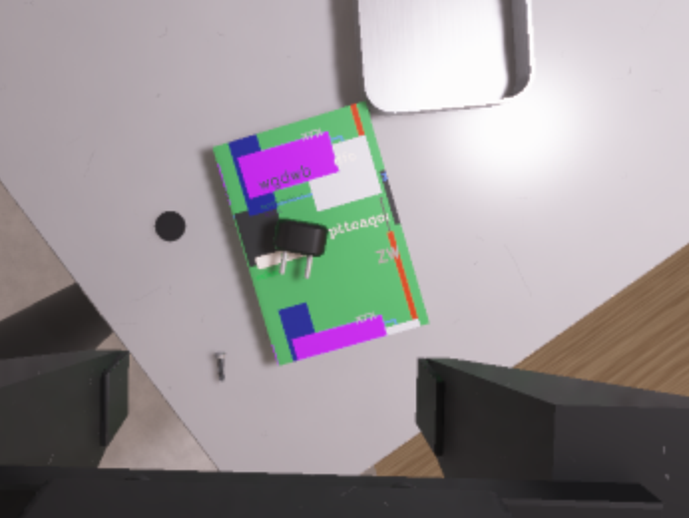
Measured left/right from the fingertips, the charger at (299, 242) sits 18 millimetres right.
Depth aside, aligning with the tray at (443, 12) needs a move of 132 millimetres right and 186 millimetres up.
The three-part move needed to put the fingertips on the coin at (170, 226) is 85 millimetres left, 18 millimetres up and 332 millimetres forward.
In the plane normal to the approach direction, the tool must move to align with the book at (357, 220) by 64 millimetres right and 24 millimetres up.
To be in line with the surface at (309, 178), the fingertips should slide 27 millimetres right.
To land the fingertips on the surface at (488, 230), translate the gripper 171 millimetres right, 15 millimetres up and 330 millimetres forward.
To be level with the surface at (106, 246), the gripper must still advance 335 millimetres.
